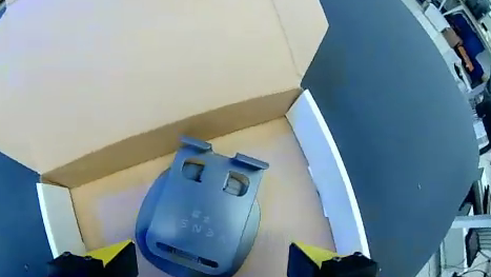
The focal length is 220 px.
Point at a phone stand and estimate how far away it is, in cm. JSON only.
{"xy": [199, 217], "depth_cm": 13.0}
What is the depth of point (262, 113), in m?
0.151
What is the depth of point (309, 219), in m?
0.154
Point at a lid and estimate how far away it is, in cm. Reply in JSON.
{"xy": [138, 34], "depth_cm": 10.4}
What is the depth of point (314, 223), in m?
0.154
